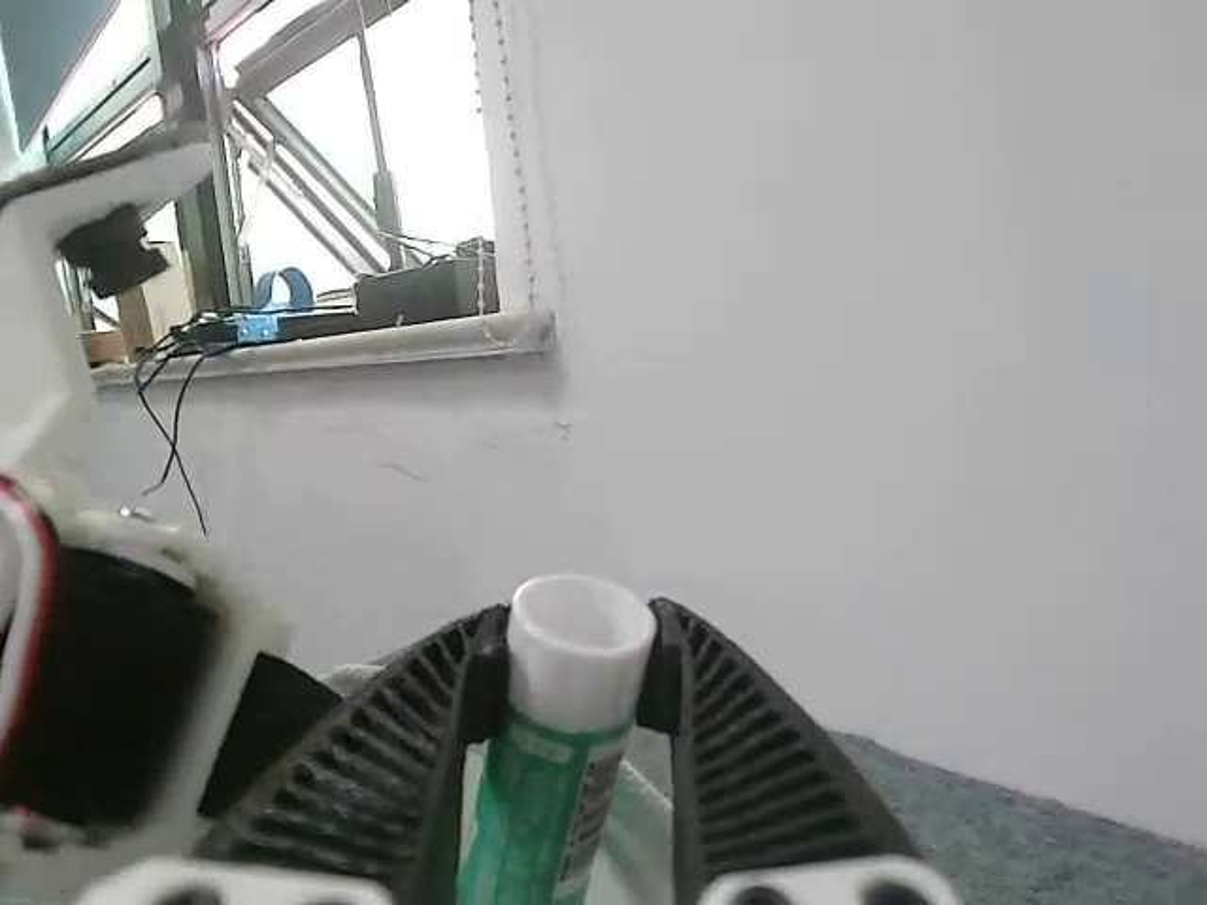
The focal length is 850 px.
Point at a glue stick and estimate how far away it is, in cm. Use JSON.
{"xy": [549, 756], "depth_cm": 12.0}
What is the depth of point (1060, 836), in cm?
44.4
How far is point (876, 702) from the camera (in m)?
0.530
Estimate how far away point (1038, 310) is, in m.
0.415
